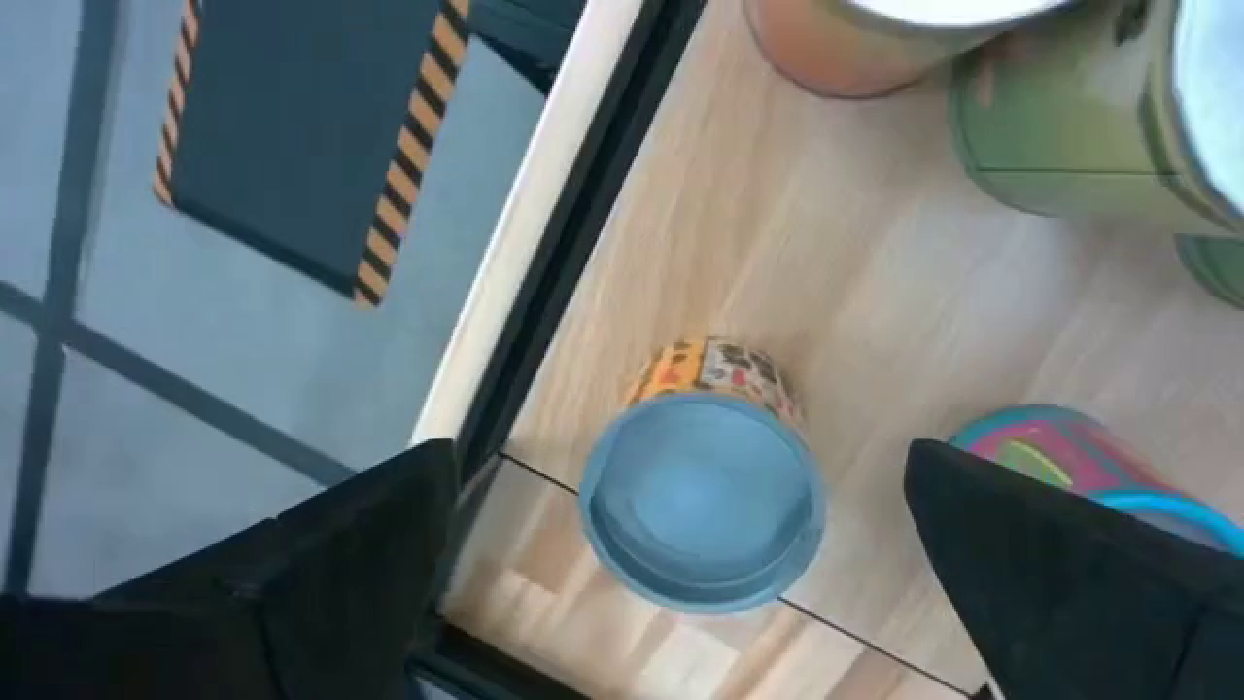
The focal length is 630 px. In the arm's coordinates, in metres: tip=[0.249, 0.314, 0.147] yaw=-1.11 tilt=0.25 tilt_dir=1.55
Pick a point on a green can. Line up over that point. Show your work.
Green can: pixel (1099, 98)
Where the gripper would land: (716, 380)
Offset right in the picture ≈ 0.068 m
Offset up in the picture ≈ 0.062 m
Picture right, in the arm's axes = (cos(yaw), sin(yaw)) = (cos(-1.11), sin(-1.11)) = (0.445, -0.896)
Picture up, in the arm's axes = (-sin(yaw), cos(yaw)) = (0.896, 0.445)
Move = offset right × picture right + offset up × picture up = 0.068 × (0.445, -0.896) + 0.062 × (0.896, 0.445) = (0.086, -0.033) m
Target = tip + move = (0.249, 0.314) + (0.086, -0.033) = (0.335, 0.281) m
Distance to move = √(0.086² + (-0.033)²) = 0.092 m
Lined up already (within 0.02 m)? 0.092 ≥ 0.02, so no
